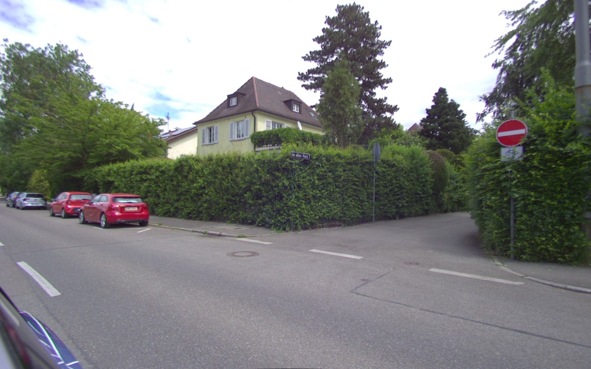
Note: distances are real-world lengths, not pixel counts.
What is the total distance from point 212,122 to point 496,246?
920 inches

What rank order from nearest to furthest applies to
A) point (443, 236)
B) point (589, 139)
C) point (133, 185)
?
point (589, 139)
point (443, 236)
point (133, 185)

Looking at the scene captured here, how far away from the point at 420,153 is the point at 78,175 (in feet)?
88.6

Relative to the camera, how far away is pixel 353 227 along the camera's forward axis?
41.2 ft

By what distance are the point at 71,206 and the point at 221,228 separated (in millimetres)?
11082

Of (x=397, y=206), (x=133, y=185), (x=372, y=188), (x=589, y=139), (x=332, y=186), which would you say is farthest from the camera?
(x=133, y=185)

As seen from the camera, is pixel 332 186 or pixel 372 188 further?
pixel 372 188

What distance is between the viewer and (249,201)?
12.5m

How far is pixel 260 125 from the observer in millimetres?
23521

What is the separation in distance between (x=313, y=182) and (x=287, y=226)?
1874 mm

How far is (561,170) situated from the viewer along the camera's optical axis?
632cm

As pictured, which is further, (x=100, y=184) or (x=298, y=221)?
(x=100, y=184)

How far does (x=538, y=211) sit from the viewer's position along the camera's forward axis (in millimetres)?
6398

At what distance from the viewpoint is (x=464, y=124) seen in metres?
38.2

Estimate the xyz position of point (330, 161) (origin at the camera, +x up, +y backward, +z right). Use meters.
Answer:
(0.86, -12.25, 1.59)

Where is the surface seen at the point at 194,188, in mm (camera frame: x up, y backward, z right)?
(-248, -15133, -4756)

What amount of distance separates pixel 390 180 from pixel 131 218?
11564mm

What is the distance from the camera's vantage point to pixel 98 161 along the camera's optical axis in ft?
85.1

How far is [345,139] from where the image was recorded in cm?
1652

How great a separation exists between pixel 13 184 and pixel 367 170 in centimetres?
6271

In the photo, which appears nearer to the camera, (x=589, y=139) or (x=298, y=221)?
(x=589, y=139)

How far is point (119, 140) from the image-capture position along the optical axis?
26.1 meters

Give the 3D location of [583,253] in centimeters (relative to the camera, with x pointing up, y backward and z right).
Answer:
(-133, -601, 573)
